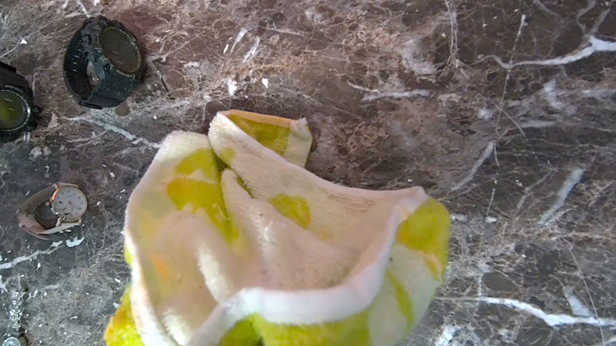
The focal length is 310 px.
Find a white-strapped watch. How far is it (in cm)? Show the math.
Pixel: (36, 212)
Edges: (21, 227), (85, 195)
Apparent size = √((85 − 21)² + (227 − 195)²) = 72 px
Physical size ≈ 7.1 cm
Distance = focal length × physical size / apparent size = 310 × 7.1 / 72 = 30.6 cm
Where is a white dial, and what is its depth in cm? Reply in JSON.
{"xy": [69, 200], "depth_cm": 28.3}
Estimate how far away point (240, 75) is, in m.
0.271
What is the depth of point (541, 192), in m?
0.207
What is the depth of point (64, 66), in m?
0.295
